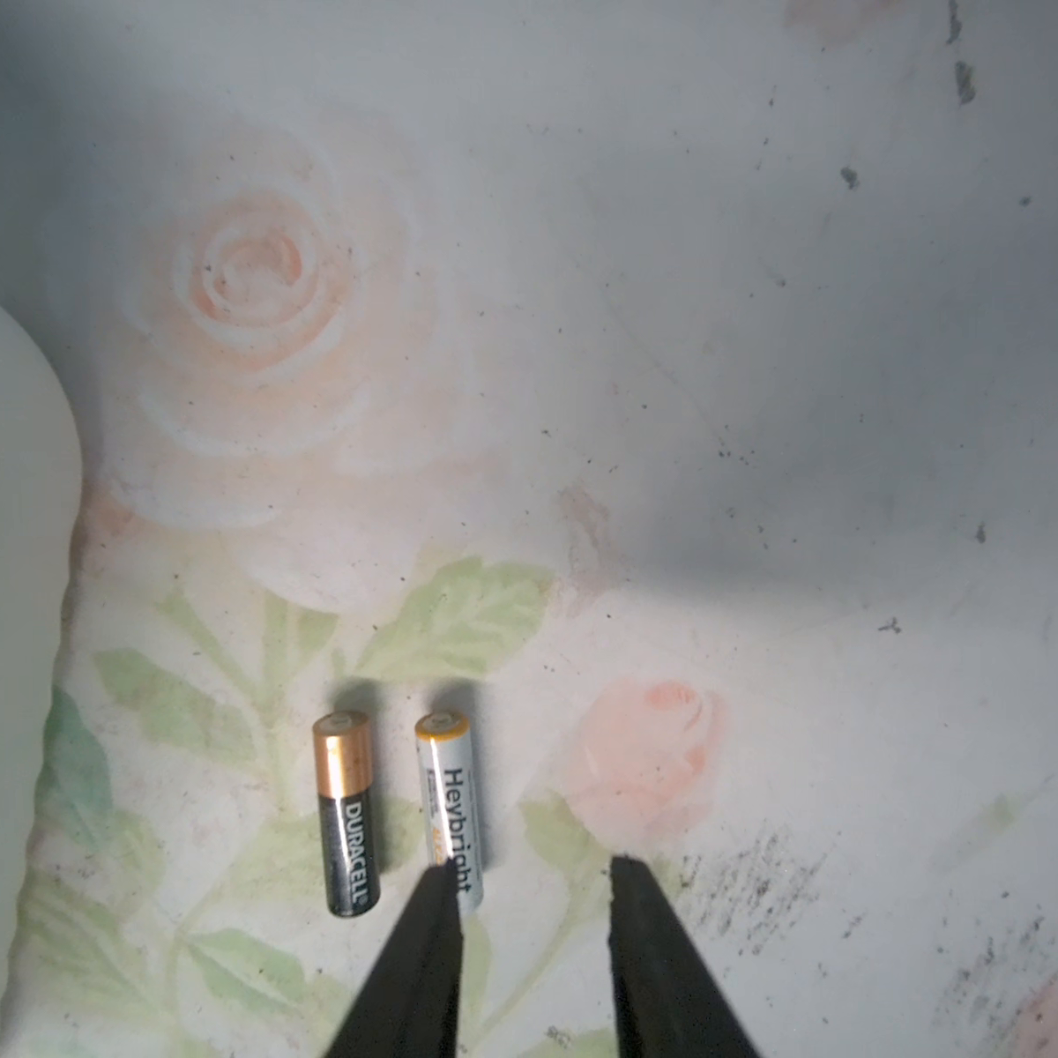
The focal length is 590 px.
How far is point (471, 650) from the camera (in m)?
0.158
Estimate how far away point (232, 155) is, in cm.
13.8
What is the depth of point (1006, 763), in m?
0.168
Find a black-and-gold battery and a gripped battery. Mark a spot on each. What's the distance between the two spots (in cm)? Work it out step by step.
Black-and-gold battery: pixel (345, 729), depth ≈ 14.9 cm
Gripped battery: pixel (444, 729), depth ≈ 15.0 cm
Difference in the image plane ≈ 2.5 cm
Depth difference = 15.0 − 14.9 = 0.1 cm
Straight-line distance = √(difference in the image plane² + depth difference²) = √(2.5² + 0.1²) = 2.5 cm
